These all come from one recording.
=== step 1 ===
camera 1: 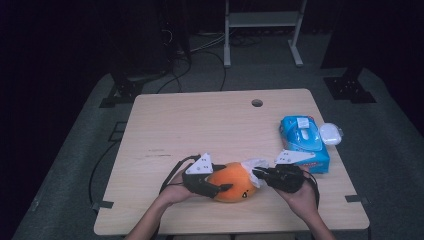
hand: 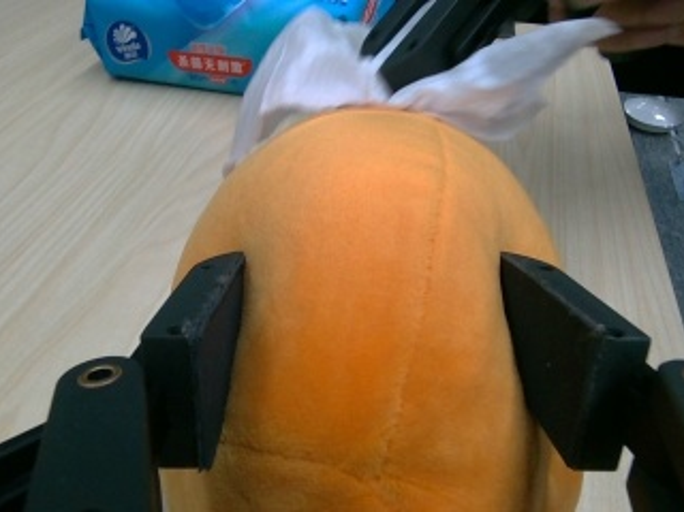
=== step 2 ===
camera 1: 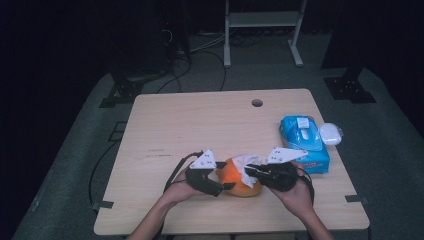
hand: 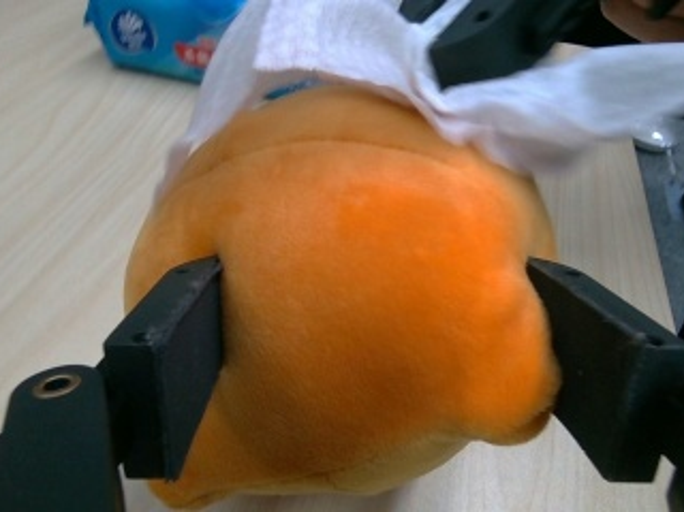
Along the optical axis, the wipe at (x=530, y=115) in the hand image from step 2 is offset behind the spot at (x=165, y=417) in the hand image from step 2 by 29 millimetres.
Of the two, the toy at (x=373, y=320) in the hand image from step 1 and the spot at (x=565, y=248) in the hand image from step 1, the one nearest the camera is the toy at (x=373, y=320) in the hand image from step 1.
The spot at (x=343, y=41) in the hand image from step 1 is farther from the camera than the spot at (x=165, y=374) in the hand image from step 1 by 75 millimetres.
